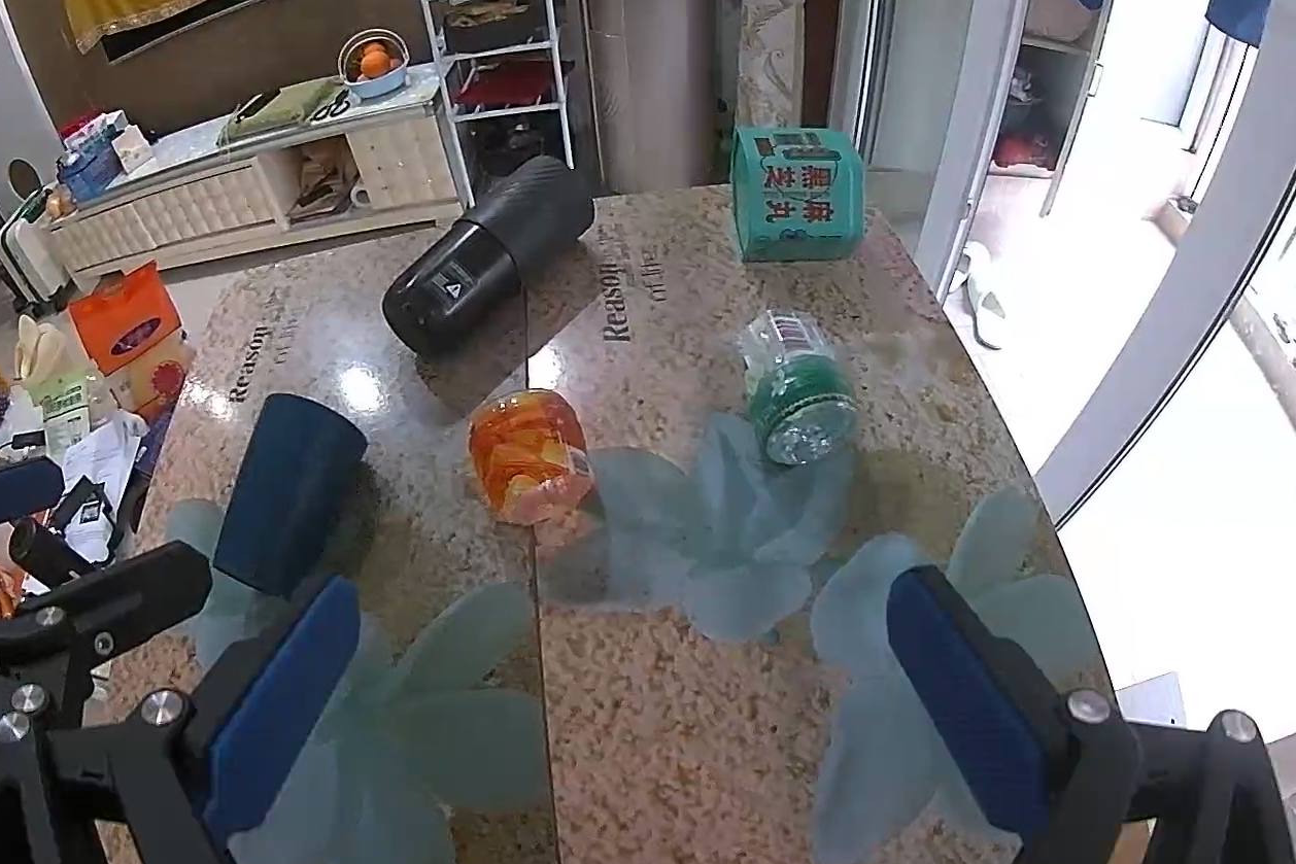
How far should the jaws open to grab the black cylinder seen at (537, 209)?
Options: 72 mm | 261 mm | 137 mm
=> 72 mm
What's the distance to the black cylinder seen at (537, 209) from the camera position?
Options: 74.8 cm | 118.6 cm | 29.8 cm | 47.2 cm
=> 47.2 cm
